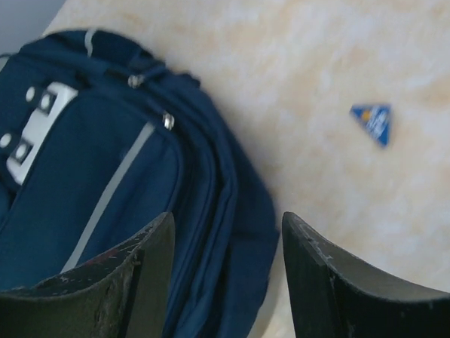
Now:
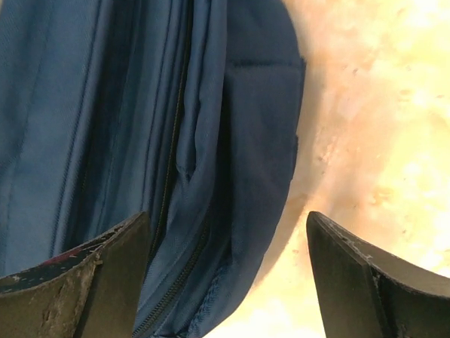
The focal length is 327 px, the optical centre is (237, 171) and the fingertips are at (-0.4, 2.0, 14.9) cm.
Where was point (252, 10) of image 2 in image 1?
[251, 199]
